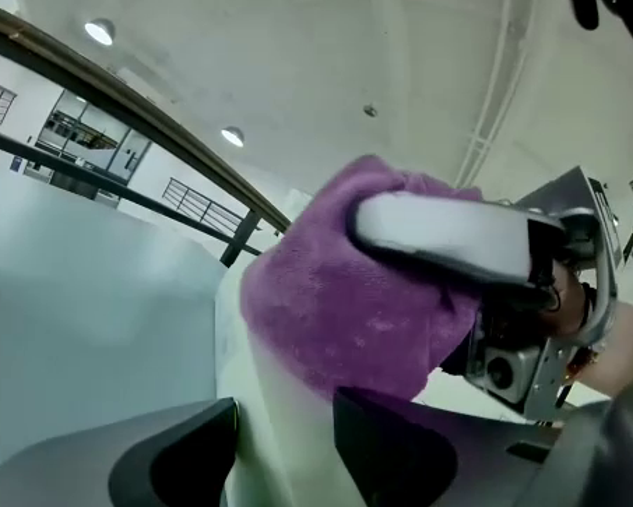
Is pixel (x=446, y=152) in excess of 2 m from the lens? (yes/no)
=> yes
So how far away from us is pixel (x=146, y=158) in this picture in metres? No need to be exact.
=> 5.0
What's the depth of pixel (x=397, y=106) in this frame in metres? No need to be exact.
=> 2.7
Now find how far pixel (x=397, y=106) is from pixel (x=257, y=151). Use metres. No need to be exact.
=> 3.1
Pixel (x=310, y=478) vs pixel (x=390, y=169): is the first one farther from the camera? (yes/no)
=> no
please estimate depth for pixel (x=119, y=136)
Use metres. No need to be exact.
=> 4.3
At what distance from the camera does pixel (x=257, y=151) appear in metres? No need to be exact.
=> 4.6
